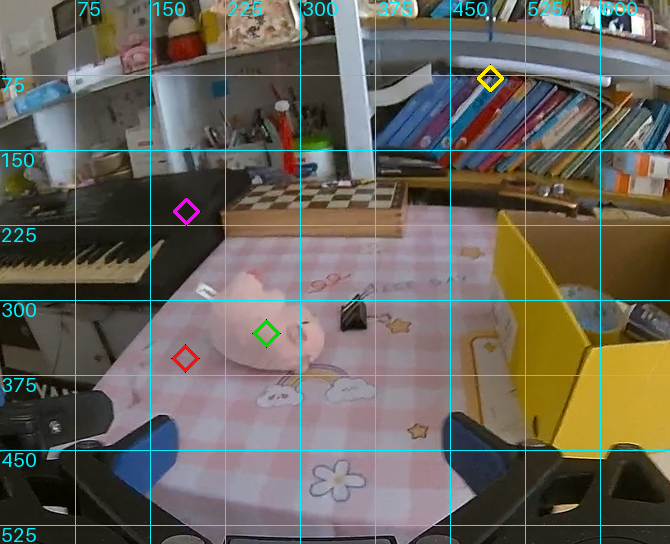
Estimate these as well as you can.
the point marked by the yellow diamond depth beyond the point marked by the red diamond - 10.8 inches
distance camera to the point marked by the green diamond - 14.3 inches
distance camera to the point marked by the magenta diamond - 27.4 inches
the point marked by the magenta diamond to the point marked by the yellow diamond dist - 22.8 inches
